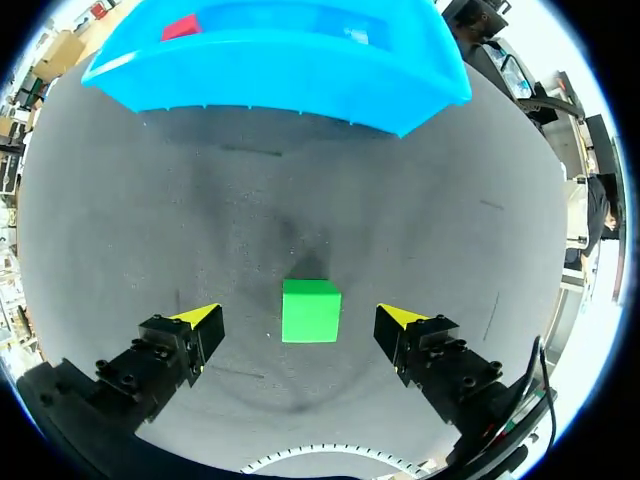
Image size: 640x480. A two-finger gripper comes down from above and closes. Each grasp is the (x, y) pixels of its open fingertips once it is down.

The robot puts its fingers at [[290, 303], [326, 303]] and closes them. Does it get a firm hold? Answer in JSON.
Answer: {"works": false, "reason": "too_narrow"}

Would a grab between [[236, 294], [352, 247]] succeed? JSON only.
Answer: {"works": false, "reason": "slips"}

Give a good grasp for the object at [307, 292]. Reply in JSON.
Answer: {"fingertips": [[265, 302], [350, 302]]}

